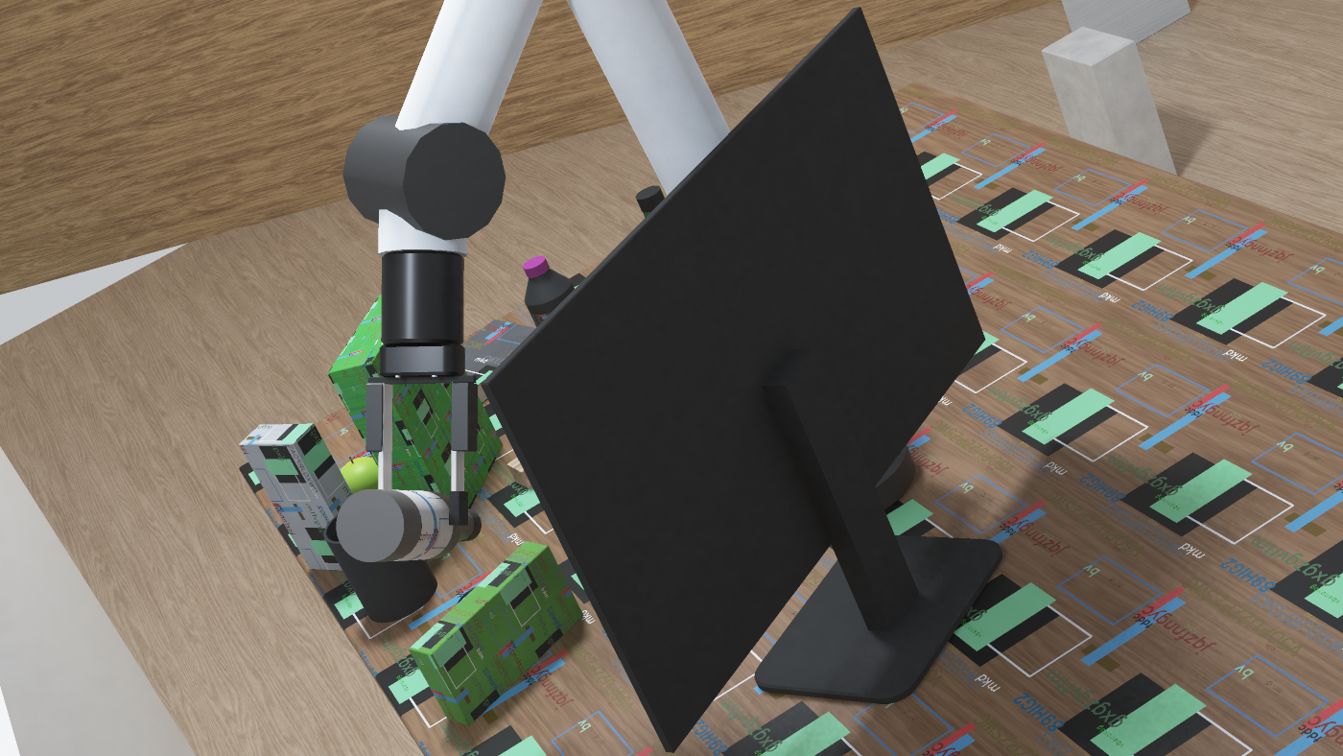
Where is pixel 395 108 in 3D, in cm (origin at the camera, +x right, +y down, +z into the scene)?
(-80.0, -78.1, 631.1)

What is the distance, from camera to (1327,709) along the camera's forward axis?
5.438ft

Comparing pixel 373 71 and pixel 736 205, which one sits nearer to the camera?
pixel 736 205

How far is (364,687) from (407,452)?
5.904 feet

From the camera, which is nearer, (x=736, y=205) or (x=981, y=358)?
(x=736, y=205)

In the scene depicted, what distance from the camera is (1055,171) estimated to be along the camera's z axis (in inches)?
103.31

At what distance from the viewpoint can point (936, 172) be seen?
9.034 ft

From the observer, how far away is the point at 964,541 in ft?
6.617

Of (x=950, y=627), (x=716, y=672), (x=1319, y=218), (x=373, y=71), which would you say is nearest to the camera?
(x=716, y=672)

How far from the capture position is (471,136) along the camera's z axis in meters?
1.877

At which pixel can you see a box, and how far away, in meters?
(299, 484), 2.404 meters

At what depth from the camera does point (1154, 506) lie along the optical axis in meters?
1.966

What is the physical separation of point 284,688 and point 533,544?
7.177 feet

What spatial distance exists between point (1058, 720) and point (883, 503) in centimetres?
40.5

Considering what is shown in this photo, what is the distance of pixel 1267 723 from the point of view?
1669mm

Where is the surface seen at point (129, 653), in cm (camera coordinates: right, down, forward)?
(-70.2, 35.7, 281.8)

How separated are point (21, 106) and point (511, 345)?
4.334 m

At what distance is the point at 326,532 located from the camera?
2313 mm
